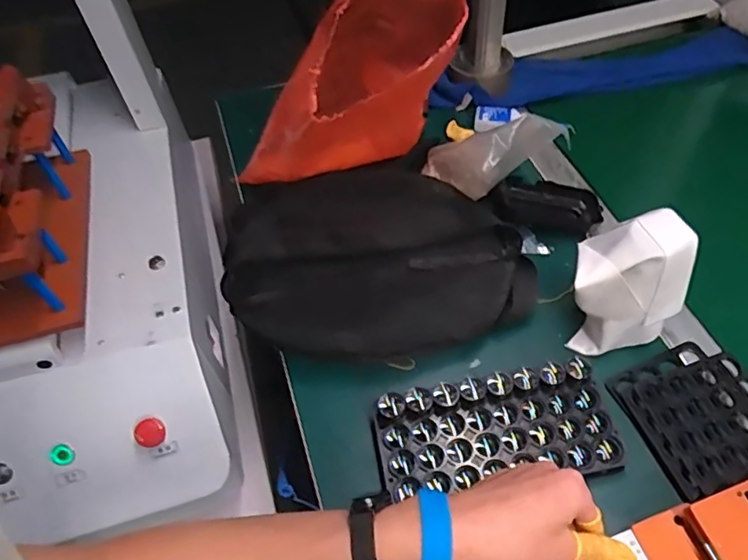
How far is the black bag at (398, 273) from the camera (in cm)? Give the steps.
Endpoints: (226, 302), (520, 236)
True size ~ 30.9 cm
Size in pixels = sqrt((520 - 226)**2 + (302 - 236)**2) = 301 px
Focal length ~ 570 px
Depth = focal length * true size / size in pixels = 570 * 30.9 / 301 = 58.5 cm
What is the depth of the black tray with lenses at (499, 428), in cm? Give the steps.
Endpoints: (377, 455), (607, 412)
True size ~ 19.4 cm
Size in pixels = sqrt((607 - 377)**2 + (455 - 412)**2) = 234 px
Depth = focal length * true size / size in pixels = 570 * 19.4 / 234 = 47.3 cm
